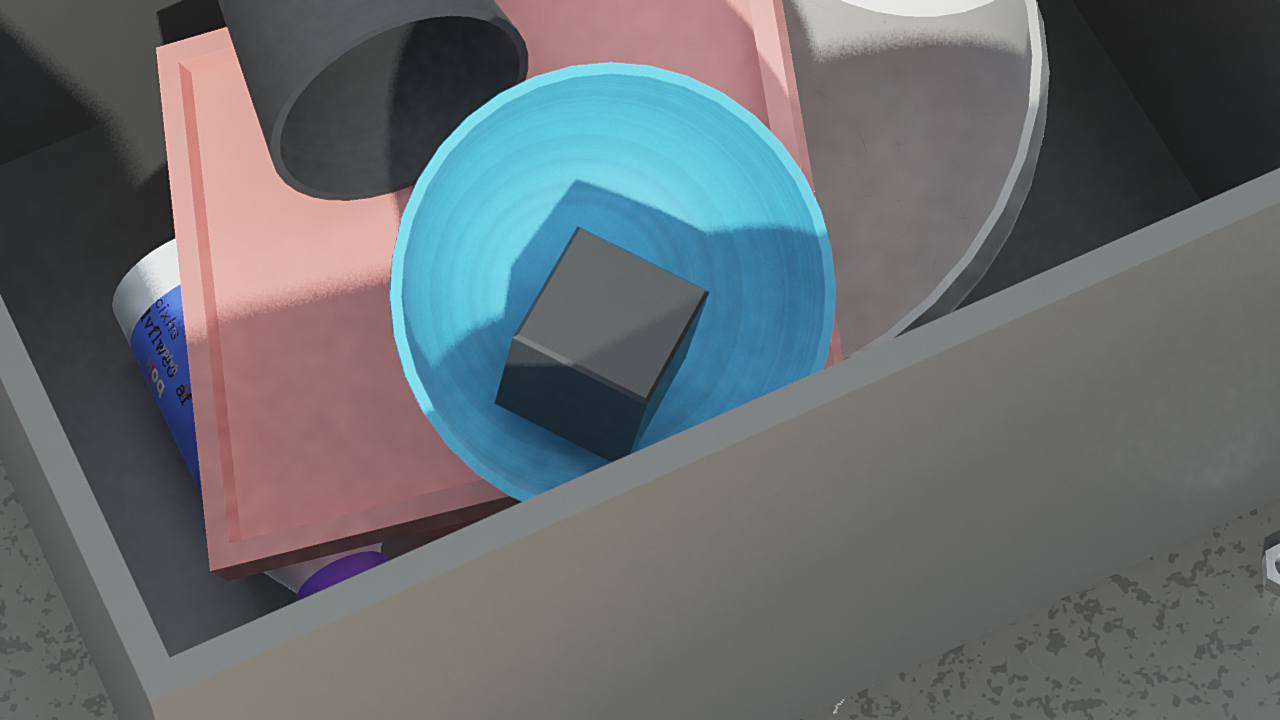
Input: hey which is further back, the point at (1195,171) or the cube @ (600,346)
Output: point at (1195,171)
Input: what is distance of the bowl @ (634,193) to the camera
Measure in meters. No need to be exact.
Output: 1.07
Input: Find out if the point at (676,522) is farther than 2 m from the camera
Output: no
